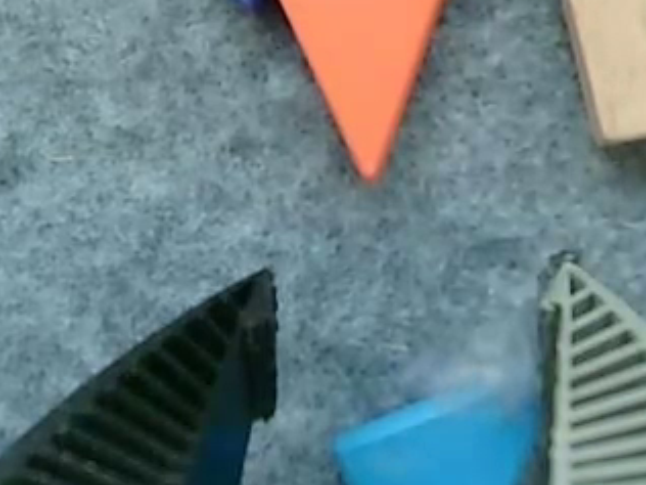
### camera to the point at (442, 168) distance pls
Measure in meters. Number only.
0.130

### How far is the point at (56, 199) located from the point at (375, 138) in meters? Number only.
0.051

### In terms of depth, which comes first from the camera: the point at (581, 432) or the point at (465, 451)?
point at (581, 432)

### Find out if the point at (452, 166) is farther than 0.063 metres from the camera
Yes or no?
yes

### I'd like the distance from the camera to the point at (375, 138). Measure in meters. Number only.
0.121

